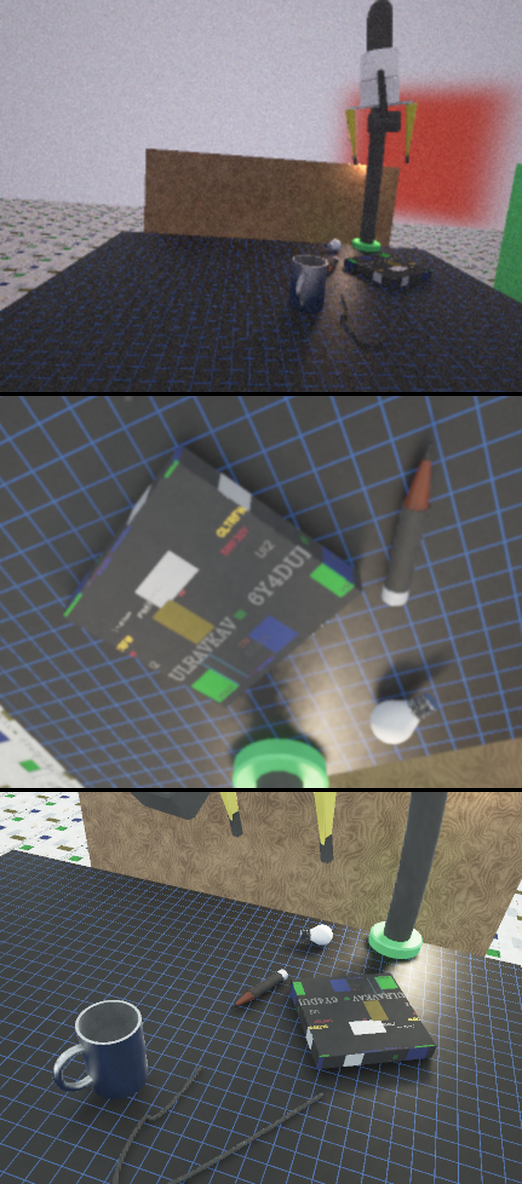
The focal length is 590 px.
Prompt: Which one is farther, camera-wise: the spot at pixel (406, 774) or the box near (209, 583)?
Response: spot at pixel (406, 774)

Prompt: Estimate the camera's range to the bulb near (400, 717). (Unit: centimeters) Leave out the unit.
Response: 47.7

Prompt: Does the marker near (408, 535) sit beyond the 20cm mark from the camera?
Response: Yes.

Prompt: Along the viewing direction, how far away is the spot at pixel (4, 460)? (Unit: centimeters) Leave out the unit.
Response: 38.0

